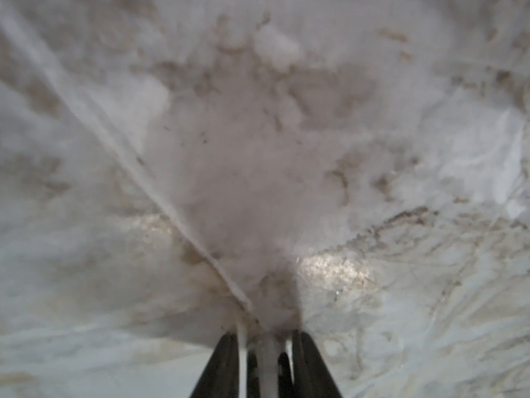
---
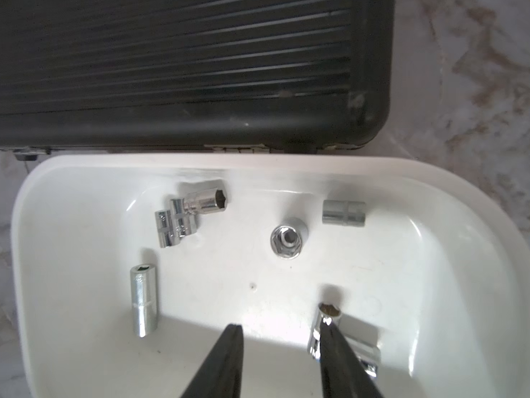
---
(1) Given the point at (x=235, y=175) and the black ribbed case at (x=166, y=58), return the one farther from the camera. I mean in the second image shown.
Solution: the point at (x=235, y=175)
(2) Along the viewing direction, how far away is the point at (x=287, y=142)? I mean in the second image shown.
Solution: 10.2 cm
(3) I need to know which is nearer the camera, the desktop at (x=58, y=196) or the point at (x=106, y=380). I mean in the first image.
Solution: the desktop at (x=58, y=196)
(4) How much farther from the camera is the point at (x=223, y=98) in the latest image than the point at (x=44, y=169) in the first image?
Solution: 3.0 cm
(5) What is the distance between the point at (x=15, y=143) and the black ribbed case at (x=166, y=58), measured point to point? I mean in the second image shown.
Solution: 11.8 cm
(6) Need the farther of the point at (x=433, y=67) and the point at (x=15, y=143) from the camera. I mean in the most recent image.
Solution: the point at (x=15, y=143)
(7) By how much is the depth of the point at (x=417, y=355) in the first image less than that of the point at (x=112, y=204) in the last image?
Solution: 7.5 cm
